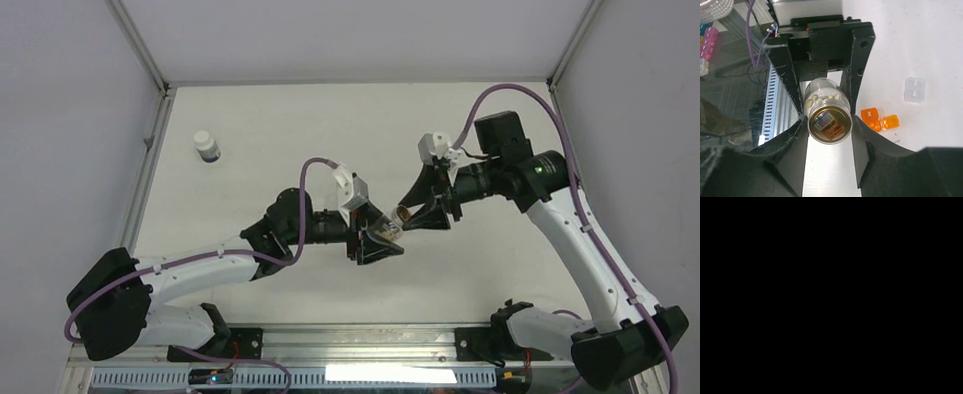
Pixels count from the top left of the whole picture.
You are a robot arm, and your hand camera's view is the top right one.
I need the actual distance from the spot at pixel 709,124 to the white basket at 716,7, not the on-screen one. (in cm) No need to be exact. Write numbers in words.
Answer:
forty-six centimetres
Measure the straight-line distance from the coloured pill organiser at 707,41 to the spot at pixel 811,187. (in cm) No need to be exact. Write numbers in words.
Answer:
sixty-four centimetres
Can you tell if the white basket at 716,7 is more than 100 centimetres away from the camera?
Answer:
no
How much extra distance from the camera does the coloured pill organiser at 707,41 have compared with the spot at pixel 824,145? (in cm) No need to be exact. Write numbers in words.
Answer:
nineteen centimetres
Estimate depth: the spot at pixel 855,33. (in cm) No need to be exact. Write numbers in words.
Answer:
fourteen centimetres
How far is the spot at pixel 799,92 from me, looking through this camera? (in cm) No need to be exact. Write numbers in words.
Answer:
eighteen centimetres
Tell me the distance from the camera to the spot at pixel 811,187. (in cm) No need to be exact. Write numbers in words.
Answer:
thirty-eight centimetres
What is the depth value of the spot at pixel 863,148? (in cm) No need to be exact. Write numbers in words.
Answer:
nine centimetres
